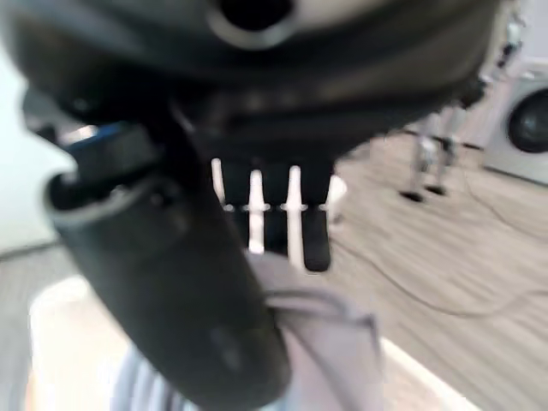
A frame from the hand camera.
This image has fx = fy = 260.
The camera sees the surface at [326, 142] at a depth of 6.4 cm.
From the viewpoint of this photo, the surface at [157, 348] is 7.1 cm away.
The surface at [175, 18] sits 4.3 cm from the camera.
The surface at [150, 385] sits 8.9 cm from the camera.
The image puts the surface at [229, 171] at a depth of 9.8 cm.
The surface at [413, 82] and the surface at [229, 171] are 6.5 cm apart.
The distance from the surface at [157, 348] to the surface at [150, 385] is 3.0 cm.
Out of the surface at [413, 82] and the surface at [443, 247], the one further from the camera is the surface at [443, 247].
